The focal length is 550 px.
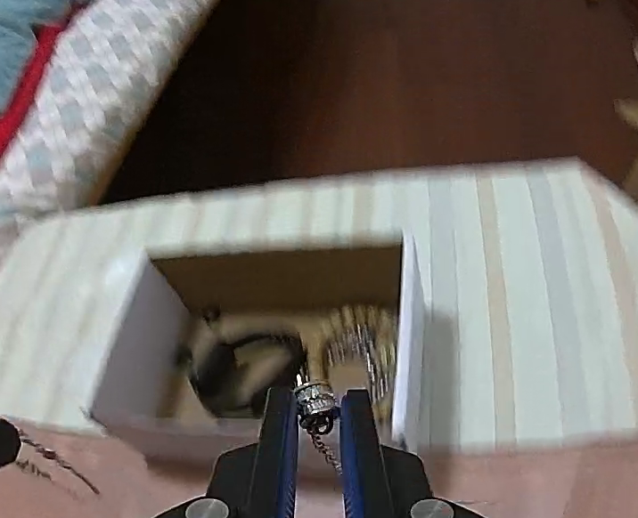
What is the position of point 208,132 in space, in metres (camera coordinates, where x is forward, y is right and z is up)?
(1.368, -0.282, 0.326)

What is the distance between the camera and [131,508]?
1.021ft

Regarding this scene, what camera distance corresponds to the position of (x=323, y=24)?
162.5 cm

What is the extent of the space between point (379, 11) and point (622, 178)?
0.984 metres

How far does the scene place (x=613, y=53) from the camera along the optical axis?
119.9cm

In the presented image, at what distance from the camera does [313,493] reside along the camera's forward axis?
29.4 centimetres

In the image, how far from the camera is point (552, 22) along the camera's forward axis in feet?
4.418

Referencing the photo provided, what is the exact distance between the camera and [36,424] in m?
0.371

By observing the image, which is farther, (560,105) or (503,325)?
(560,105)

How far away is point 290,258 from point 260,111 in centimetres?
111.0

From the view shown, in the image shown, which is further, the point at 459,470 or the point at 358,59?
the point at 358,59

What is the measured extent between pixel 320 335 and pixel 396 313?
5.1 cm

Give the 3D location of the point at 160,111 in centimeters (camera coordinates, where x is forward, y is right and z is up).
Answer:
(150.7, -45.7, 42.7)

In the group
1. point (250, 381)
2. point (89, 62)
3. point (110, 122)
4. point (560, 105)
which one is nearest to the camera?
point (250, 381)

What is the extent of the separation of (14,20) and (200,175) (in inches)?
23.92

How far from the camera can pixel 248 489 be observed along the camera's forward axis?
8.1 cm

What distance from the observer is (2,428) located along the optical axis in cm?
17.5

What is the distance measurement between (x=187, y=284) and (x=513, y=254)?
8.88 inches

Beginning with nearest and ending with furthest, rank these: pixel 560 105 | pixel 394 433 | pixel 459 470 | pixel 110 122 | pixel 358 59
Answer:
pixel 394 433 → pixel 459 470 → pixel 110 122 → pixel 560 105 → pixel 358 59

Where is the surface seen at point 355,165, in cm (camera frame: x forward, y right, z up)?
(114.5, 7.8, 19.6)

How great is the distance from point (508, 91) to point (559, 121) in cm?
16.0

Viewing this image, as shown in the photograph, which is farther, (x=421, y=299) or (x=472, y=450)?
(x=421, y=299)

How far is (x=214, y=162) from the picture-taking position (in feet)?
4.181
